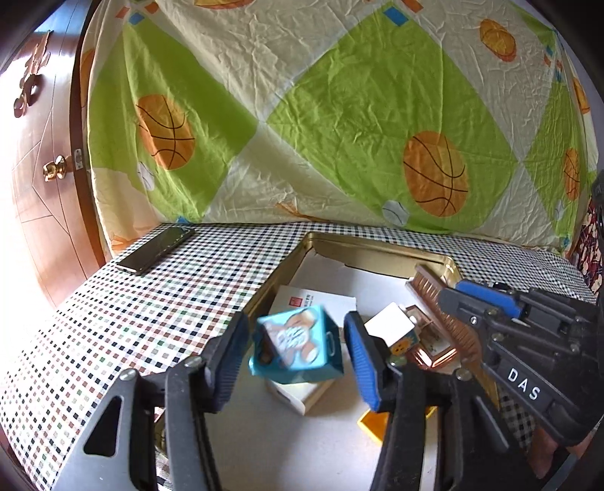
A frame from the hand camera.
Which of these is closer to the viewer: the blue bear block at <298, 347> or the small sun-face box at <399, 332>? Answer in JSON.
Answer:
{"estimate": "blue bear block"}
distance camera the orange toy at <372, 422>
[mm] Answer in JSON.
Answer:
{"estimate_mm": 105}
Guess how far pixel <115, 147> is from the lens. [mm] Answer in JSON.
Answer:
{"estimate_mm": 353}
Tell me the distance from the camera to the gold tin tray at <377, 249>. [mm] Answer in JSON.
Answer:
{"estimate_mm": 283}
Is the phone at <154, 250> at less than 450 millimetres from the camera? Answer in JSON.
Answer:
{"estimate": true}
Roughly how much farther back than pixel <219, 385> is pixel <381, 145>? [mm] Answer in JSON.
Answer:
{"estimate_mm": 266}
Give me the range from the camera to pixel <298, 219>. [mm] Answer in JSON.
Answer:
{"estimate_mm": 449}
